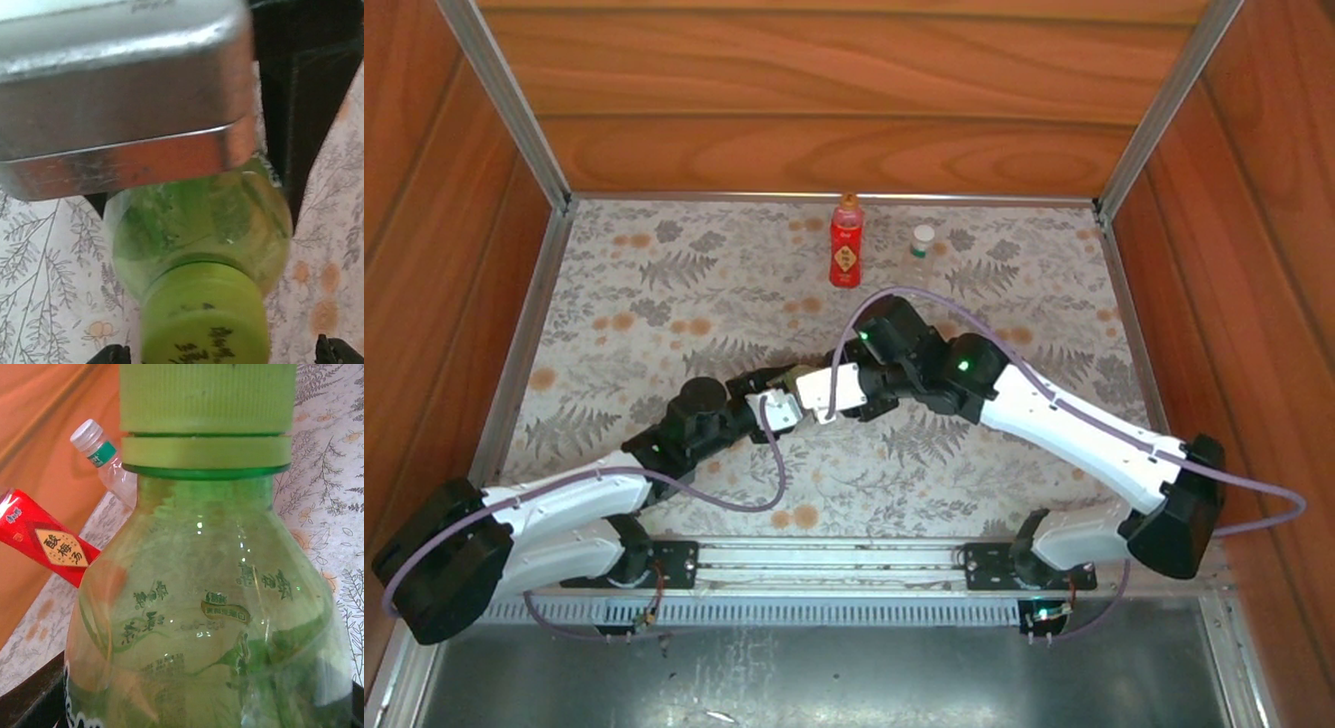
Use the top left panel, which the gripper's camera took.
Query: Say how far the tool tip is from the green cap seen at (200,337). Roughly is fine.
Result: ~1 cm.
